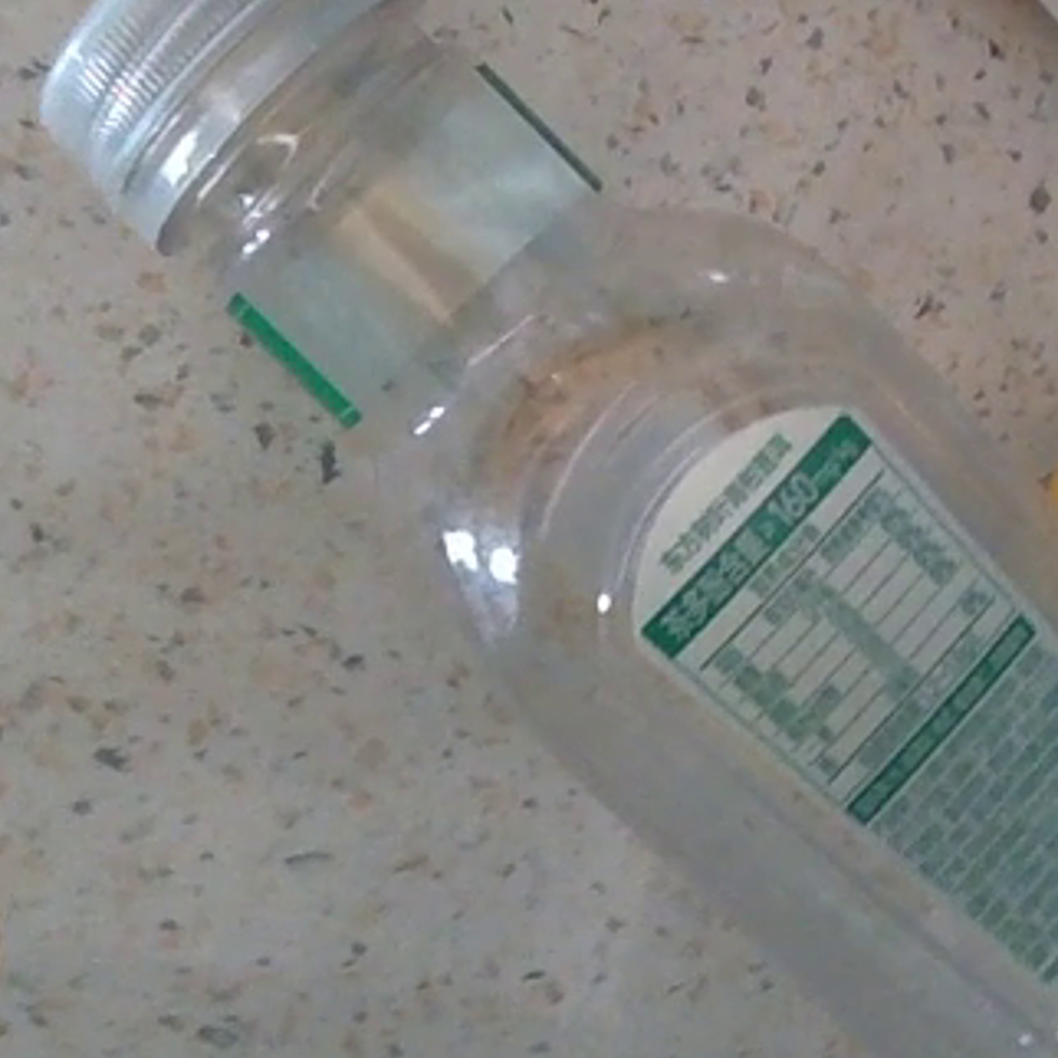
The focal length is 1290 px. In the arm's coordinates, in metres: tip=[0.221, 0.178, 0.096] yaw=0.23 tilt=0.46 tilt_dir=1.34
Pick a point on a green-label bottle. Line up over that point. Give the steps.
Green-label bottle: at (855, 694)
Going straight down, the gripper lands at: (530, 731)
Error right in the image: about 0.031 m
Error up in the image: about 0.005 m
Image right, in the arm's axes = (cos(yaw), sin(yaw)) = (cos(0.23), sin(0.23)) = (0.974, 0.228)
Image up, in the arm's axes = (-sin(yaw), cos(yaw)) = (-0.228, 0.974)
Move = error right * image right + error up * image up = 0.031 * (0.974, 0.228) + 0.005 * (-0.228, 0.974) = (0.029, 0.012) m
Target = tip + move = (0.221, 0.178) + (0.029, 0.012) = (0.250, 0.190) m
Length of the move = sqrt(0.029^2 + 0.012^2) = 0.031 m
Lined up before the move (within 0.02 m)? 0.031 >= 0.02, so no
